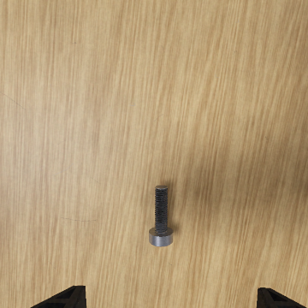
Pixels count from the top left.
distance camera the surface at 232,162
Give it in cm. 18.6 cm
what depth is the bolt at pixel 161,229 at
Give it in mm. 184 mm
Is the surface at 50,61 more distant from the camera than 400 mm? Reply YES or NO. NO
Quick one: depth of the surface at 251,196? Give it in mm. 190 mm
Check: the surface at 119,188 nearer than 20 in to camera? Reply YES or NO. YES
